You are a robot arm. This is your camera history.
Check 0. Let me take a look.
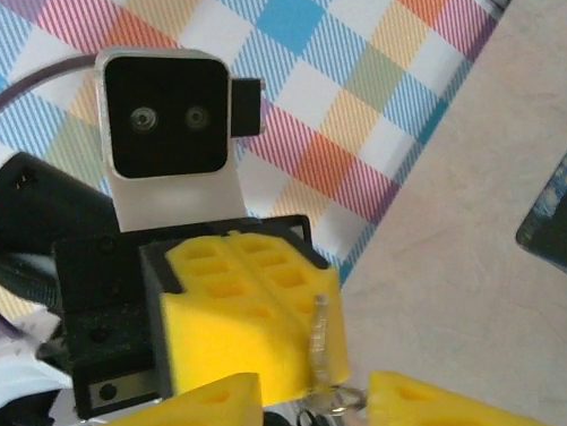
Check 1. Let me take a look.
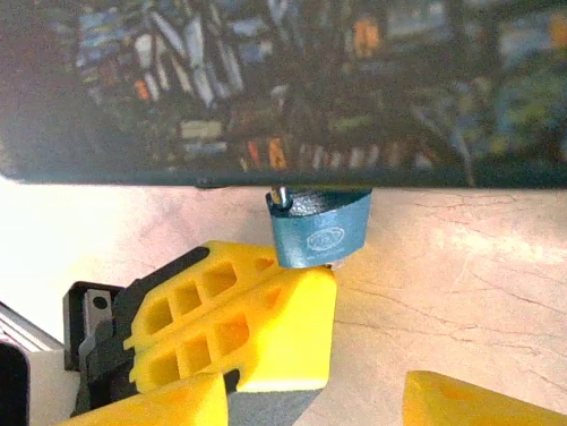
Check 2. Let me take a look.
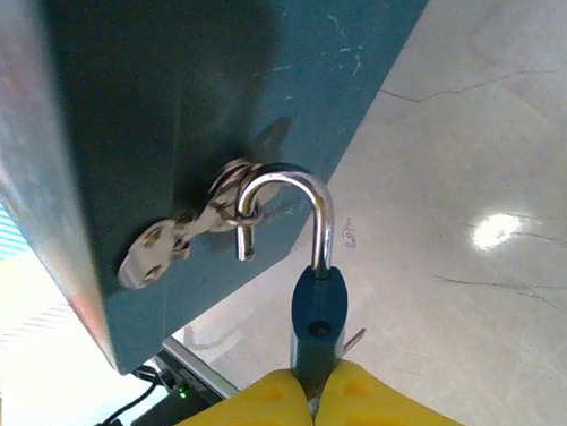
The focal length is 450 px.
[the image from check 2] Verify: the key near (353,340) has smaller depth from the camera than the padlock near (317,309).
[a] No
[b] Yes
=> [a]
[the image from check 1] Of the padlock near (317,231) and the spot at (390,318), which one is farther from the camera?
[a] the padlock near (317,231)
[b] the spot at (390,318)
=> [b]
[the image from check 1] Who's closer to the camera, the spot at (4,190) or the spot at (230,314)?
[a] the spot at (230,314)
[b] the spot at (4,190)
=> [a]
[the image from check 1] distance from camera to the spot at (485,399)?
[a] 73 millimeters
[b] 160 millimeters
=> [a]
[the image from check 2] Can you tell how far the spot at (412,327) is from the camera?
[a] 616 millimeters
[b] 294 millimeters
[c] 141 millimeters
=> [c]
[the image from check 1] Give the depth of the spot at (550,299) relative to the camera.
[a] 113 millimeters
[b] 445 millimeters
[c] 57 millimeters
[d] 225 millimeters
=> [a]
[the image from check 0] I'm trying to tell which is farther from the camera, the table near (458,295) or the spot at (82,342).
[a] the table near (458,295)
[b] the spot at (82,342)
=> [a]
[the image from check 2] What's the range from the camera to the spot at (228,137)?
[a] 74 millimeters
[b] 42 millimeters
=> [a]
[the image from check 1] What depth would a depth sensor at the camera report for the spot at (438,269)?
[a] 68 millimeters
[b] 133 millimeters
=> [b]
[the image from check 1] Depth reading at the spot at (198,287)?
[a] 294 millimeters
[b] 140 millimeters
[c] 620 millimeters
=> [b]
